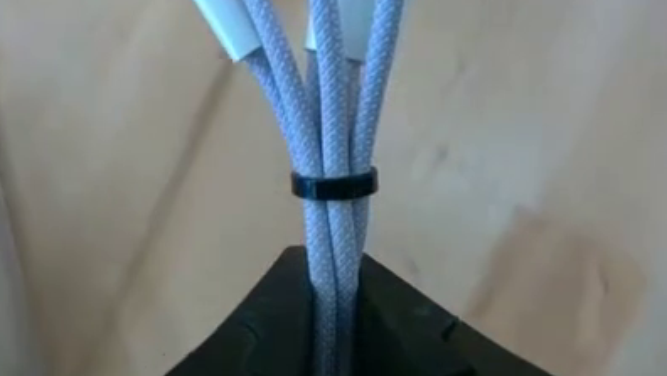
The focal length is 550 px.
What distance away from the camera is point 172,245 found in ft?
0.59

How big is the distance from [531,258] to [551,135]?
40 mm

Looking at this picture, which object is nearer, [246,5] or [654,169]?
[246,5]

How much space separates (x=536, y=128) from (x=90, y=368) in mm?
168

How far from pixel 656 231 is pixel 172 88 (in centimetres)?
16.4

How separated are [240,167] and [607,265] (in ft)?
0.40

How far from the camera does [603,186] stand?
0.601 feet

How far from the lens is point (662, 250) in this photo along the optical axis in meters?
0.18

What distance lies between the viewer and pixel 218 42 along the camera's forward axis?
7.27 inches

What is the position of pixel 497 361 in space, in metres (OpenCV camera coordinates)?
(0.019, 0.020, 0.066)

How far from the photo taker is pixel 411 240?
0.18 metres

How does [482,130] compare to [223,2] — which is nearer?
[223,2]

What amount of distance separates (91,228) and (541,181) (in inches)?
5.93

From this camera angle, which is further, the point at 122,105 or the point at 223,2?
the point at 122,105

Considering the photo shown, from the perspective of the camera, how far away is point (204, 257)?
0.594ft

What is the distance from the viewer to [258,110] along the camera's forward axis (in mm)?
184

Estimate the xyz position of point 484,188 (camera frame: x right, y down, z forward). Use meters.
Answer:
(0.048, 0.000, 0.183)

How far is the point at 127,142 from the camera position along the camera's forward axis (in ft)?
0.60

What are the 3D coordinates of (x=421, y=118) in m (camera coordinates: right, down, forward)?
(0.029, -0.023, 0.184)

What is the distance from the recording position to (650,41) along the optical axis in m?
0.18

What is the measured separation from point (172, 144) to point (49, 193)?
47 mm
